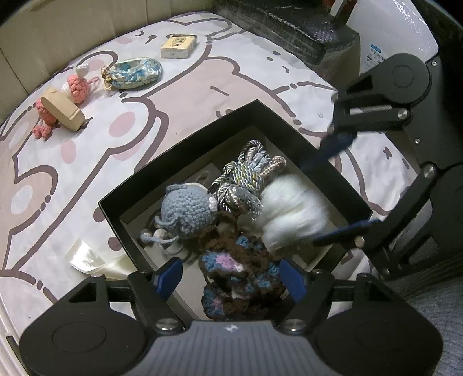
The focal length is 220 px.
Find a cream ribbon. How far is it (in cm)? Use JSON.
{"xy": [86, 257], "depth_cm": 19.0}
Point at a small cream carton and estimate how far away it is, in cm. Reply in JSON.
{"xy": [178, 46], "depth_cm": 31.4}
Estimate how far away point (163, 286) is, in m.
0.10
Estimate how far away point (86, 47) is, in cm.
31.6
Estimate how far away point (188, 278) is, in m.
0.21
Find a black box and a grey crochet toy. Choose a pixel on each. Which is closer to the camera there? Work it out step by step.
Black box: pixel (179, 162), depth ≈ 21.1 cm
Grey crochet toy: pixel (188, 208), depth ≈ 18.0 cm
Comparison: 18.0 < 21.1
Answer: grey crochet toy
